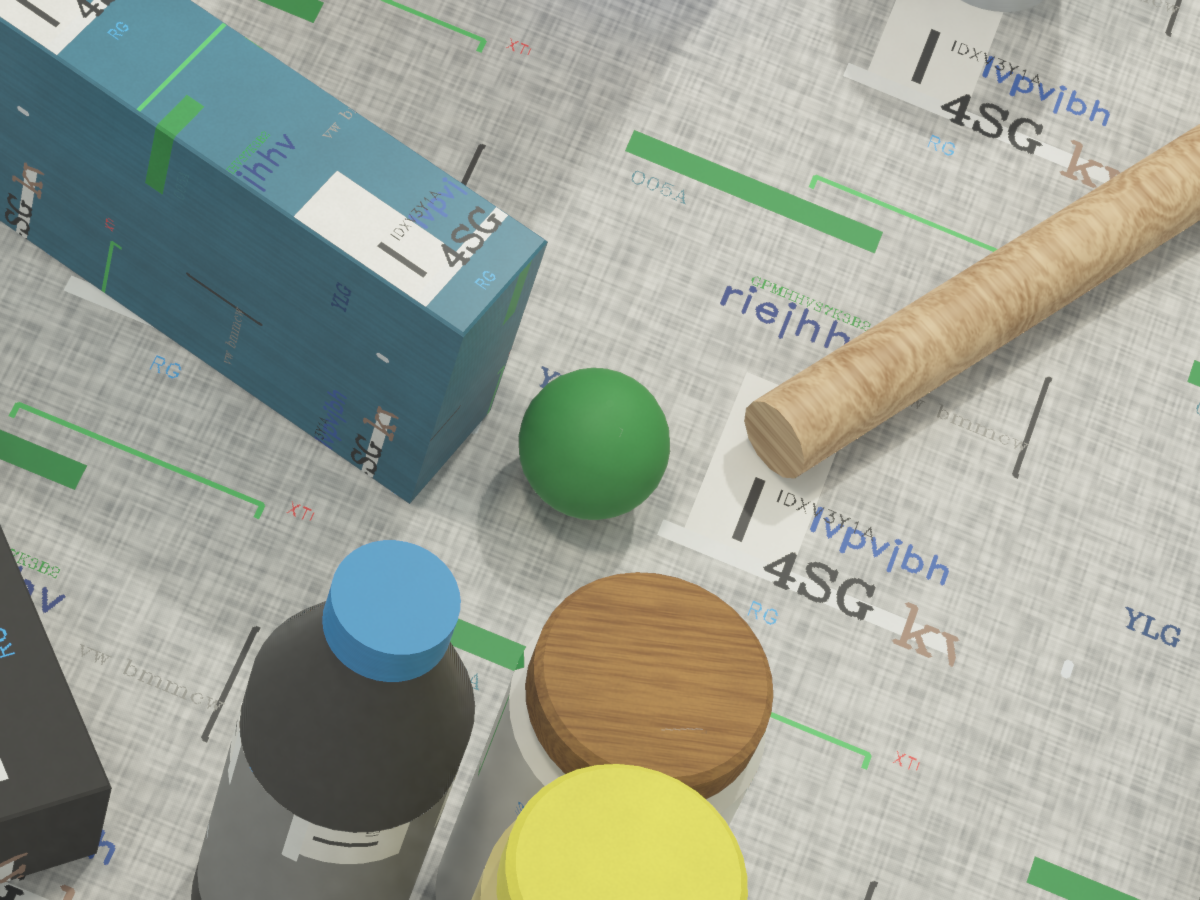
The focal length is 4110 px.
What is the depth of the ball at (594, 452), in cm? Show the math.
True size ≈ 4.2 cm
Edges: (594, 368), (594, 519)
Size in pixels = 519 - 368 = 151 px
Distance = focal length × true size / size in pixels = 4110 × 4.2 / 151 = 114.3 cm
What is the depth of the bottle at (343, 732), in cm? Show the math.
True size ≈ 5.3 cm
Edges: (241, 704), (459, 765)
Size in pixels = √((459 - 241)² + (765 - 704)²) = 226 px
Distance = focal length × true size / size in pixels = 4110 × 5.3 / 226 = 96.4 cm
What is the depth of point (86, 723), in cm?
108.6
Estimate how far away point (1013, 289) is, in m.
1.19
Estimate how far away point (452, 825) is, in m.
1.09
